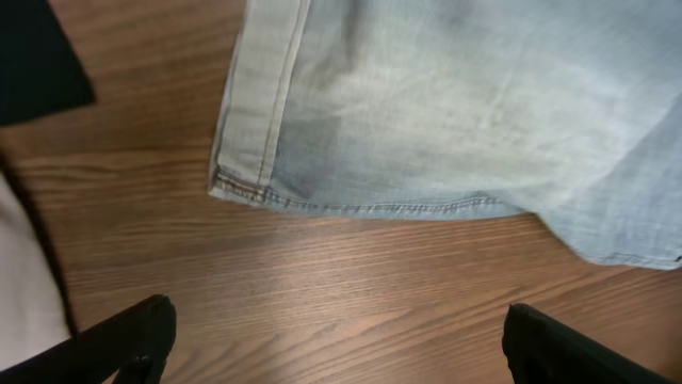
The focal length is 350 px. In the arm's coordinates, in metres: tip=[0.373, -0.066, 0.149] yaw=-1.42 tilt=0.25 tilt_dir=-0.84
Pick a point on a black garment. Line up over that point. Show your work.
Black garment: at (46, 89)
Spot straight below the gripper: (293, 172)
Offset right in the image ≈ -0.136 m
Offset up in the image ≈ 0.056 m
Image right, in the arm's axes = (cos(yaw), sin(yaw)) = (cos(-1.42), sin(-1.42)) = (0.150, -0.989)
Image up, in the arm's axes = (-sin(yaw), cos(yaw)) = (0.989, 0.150)
Move = offset right * image right + offset up * image up = -0.136 * (0.150, -0.989) + 0.056 * (0.989, 0.150) = (0.035, 0.143) m
New position = tip + move = (0.373, -0.066) + (0.035, 0.143) = (0.408, 0.077) m
Distance to move = sqrt(0.035^2 + 0.143^2) = 0.147 m
Lined up to begin with (within 0.02 m)? 0.147 >= 0.02, so no
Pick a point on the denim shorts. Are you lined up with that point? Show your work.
Denim shorts: at (427, 110)
Spot straight below the gripper: (293, 172)
Offset right in the image ≈ 0.092 m
Offset up in the image ≈ 0.043 m
Image right, in the arm's axes = (cos(yaw), sin(yaw)) = (cos(-1.42), sin(-1.42)) = (0.150, -0.989)
Image up, in the arm's axes = (-sin(yaw), cos(yaw)) = (0.989, 0.150)
Move = offset right * image right + offset up * image up = 0.092 * (0.150, -0.989) + 0.043 * (0.989, 0.150) = (0.056, -0.085) m
New position = tip + move = (0.373, -0.066) + (0.056, -0.085) = (0.429, -0.151) m
Distance to move = sqrt(0.056^2 + (-0.085)^2) = 0.102 m
Lined up (within 0.02 m)? 0.102 >= 0.02, so no
